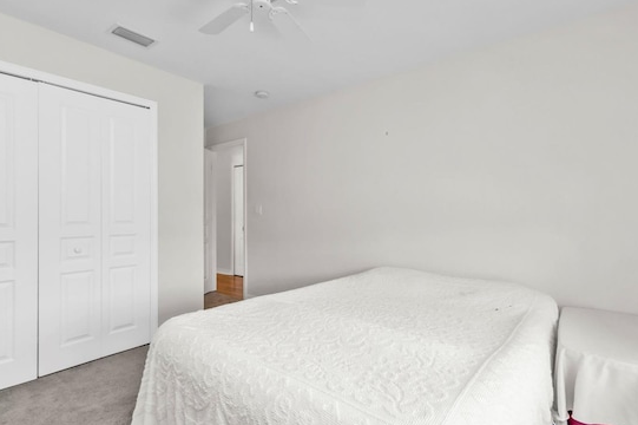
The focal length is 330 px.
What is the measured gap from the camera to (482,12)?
1.99 meters

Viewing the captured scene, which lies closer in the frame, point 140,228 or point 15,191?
point 15,191

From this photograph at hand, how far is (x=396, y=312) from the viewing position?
5.96ft

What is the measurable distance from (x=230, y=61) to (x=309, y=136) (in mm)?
1133

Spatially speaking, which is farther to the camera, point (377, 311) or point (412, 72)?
point (412, 72)

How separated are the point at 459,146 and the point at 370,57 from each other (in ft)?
3.24

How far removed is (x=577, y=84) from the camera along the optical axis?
81.2 inches

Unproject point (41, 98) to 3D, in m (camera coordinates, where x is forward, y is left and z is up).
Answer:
(2.25, 1.87, 0.77)

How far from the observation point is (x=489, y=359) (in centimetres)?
117

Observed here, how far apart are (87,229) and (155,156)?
762 mm

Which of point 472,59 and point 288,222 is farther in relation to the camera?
point 288,222

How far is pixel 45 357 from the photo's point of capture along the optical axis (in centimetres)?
227

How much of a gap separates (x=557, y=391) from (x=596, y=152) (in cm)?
145

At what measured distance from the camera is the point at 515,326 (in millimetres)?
1524

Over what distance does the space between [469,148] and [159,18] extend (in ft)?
7.59

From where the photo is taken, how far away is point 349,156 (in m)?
3.22

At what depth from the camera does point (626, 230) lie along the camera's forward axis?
75.5 inches

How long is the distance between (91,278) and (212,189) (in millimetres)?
2234

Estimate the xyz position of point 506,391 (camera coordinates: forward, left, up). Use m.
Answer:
(1.02, -0.58, -0.55)

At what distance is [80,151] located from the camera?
241cm

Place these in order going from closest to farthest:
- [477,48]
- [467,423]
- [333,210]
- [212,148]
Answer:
[467,423]
[477,48]
[333,210]
[212,148]

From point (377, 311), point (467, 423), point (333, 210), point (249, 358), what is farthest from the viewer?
point (333, 210)

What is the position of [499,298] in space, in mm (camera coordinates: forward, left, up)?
(1947, -1067, -504)
